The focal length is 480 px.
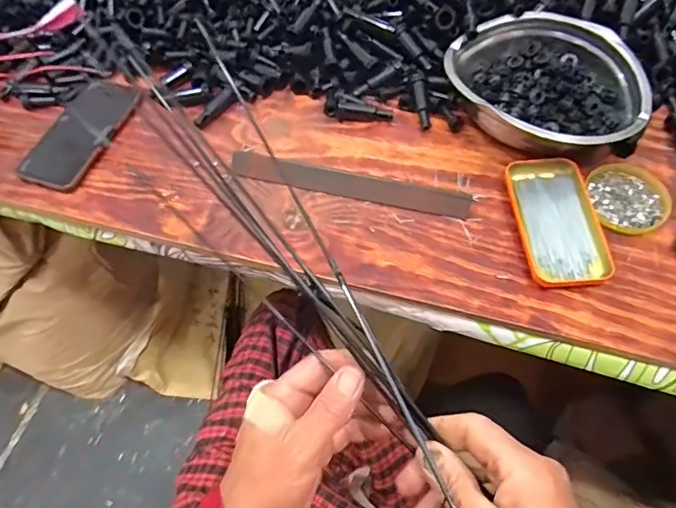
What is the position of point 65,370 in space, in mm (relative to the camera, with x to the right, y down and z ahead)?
(-634, 272, 1121)

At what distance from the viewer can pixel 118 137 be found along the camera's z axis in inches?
23.29

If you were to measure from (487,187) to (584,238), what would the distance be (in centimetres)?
11.2

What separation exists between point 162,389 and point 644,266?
1.082 meters

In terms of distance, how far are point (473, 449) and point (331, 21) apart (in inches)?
21.83

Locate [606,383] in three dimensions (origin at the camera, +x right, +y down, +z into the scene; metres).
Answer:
(0.596, 0.287, 1.069)

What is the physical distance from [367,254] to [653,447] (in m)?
0.941

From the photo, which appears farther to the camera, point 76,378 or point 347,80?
point 76,378

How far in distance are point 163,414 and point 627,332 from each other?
1086mm

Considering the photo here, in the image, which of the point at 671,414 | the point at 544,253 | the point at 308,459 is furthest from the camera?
the point at 671,414

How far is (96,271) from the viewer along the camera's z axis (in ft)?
3.204

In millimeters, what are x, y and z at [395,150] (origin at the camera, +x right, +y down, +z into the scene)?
(68, -122, 566)

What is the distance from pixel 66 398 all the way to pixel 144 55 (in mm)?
953

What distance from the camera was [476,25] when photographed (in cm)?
57.8

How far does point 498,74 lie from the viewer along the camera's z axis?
57.9 centimetres

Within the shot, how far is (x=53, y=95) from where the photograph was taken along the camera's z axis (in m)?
0.630

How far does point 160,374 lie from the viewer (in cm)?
119.7

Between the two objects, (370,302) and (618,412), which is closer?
(370,302)

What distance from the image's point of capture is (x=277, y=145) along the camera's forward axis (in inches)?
22.65

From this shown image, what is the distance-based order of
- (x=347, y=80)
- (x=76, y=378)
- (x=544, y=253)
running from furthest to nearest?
(x=76, y=378) > (x=347, y=80) > (x=544, y=253)

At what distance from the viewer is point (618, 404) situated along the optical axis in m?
1.066

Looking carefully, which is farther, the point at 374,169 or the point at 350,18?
the point at 350,18

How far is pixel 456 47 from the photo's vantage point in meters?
0.587
